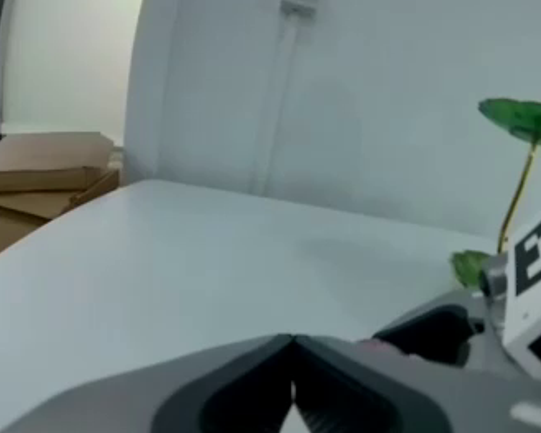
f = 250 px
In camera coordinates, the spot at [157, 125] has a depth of 563 mm.
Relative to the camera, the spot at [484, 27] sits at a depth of 498 mm.
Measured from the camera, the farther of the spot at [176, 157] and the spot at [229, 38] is the spot at [176, 157].
